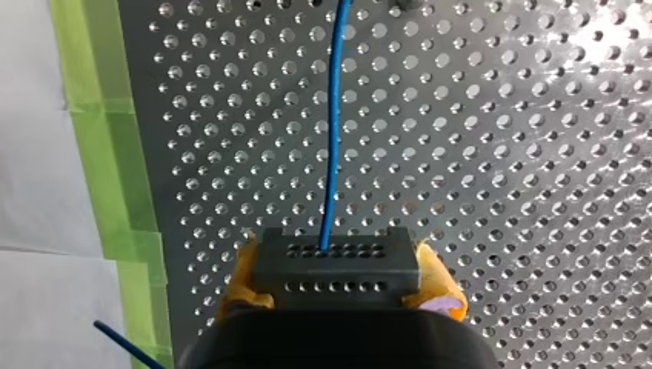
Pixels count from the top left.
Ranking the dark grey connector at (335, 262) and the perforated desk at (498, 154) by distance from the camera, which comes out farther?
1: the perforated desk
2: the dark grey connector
1

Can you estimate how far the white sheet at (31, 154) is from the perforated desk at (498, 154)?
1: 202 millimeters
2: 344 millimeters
2

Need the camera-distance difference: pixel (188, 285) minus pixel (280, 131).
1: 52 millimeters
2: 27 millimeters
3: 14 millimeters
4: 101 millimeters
1

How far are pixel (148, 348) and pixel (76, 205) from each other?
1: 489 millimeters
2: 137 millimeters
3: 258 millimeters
2

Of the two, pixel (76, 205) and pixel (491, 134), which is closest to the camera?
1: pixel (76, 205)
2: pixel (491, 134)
2

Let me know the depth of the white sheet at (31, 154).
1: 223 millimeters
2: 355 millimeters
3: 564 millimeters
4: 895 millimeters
2

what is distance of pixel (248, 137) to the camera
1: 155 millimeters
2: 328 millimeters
2

